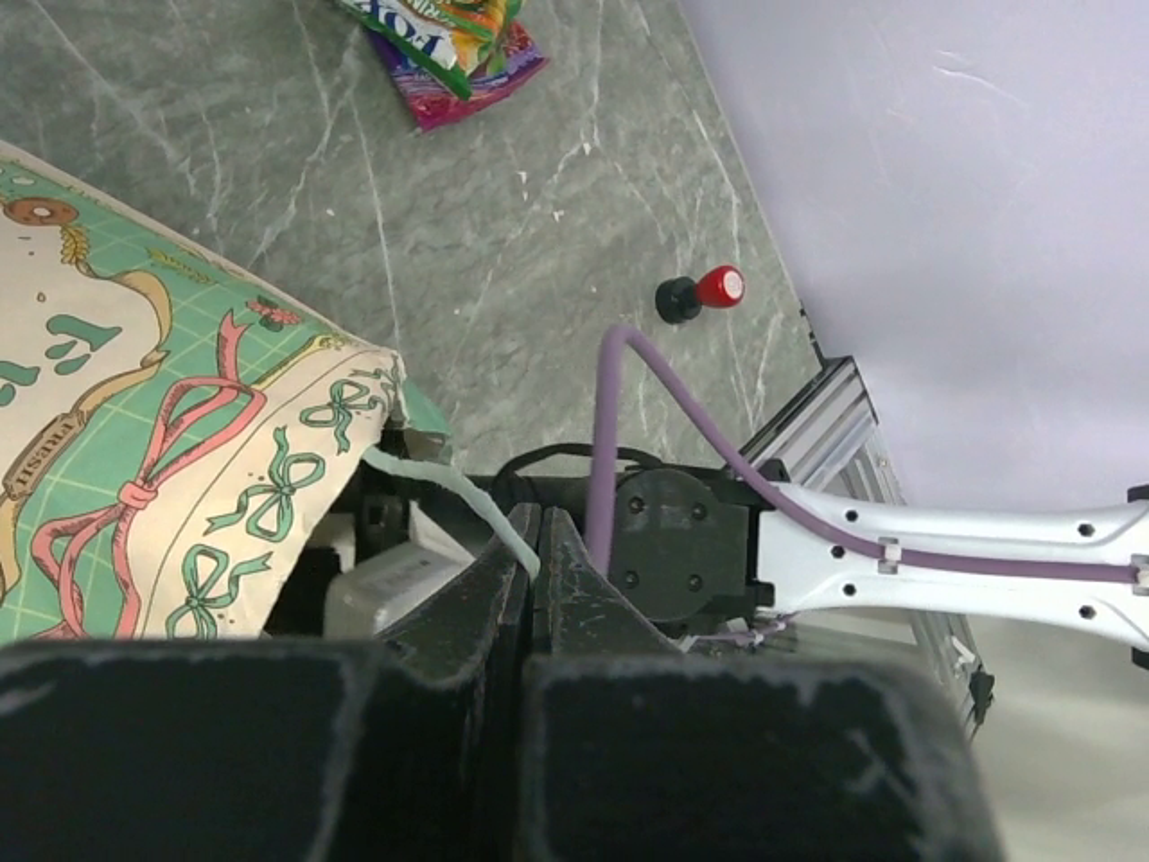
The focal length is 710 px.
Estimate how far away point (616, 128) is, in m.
0.623
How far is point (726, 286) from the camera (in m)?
0.586
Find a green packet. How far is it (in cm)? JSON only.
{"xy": [449, 36], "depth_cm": 46.5}
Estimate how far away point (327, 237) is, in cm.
46.1
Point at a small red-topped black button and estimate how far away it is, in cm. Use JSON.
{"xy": [679, 300], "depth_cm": 63.0}
